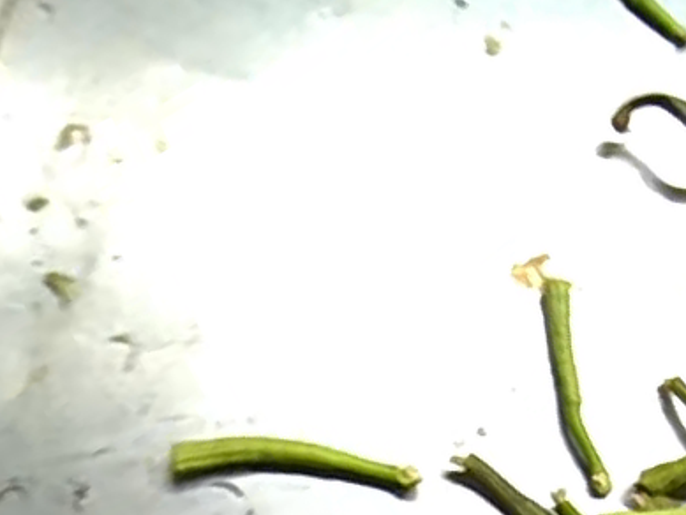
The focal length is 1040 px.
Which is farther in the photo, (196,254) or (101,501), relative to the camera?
(196,254)

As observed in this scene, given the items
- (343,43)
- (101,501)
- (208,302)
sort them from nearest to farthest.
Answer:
1. (101,501)
2. (208,302)
3. (343,43)

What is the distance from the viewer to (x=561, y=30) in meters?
0.368

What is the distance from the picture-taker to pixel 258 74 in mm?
352

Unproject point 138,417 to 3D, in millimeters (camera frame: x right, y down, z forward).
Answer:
(-56, 44, 295)

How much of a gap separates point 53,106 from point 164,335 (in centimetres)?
8.9

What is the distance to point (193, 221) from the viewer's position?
32.7 centimetres

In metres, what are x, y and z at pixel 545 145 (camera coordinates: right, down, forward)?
(0.070, -0.039, 0.355)

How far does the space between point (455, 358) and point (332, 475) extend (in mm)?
52

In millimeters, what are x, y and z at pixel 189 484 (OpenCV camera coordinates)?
(-42, 62, 288)

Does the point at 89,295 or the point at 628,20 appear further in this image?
the point at 628,20

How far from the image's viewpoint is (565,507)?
28.2cm

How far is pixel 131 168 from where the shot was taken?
1.095 ft

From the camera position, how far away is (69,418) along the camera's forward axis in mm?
294

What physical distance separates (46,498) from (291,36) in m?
0.171

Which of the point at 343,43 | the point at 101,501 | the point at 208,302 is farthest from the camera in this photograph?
the point at 343,43

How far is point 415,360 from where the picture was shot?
0.313m

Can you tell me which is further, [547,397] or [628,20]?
[628,20]

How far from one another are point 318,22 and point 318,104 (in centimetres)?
3.3

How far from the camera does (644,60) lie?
36.8 centimetres

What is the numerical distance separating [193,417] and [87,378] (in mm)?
32

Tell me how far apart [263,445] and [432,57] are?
0.502 ft

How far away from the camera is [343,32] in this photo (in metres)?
0.363
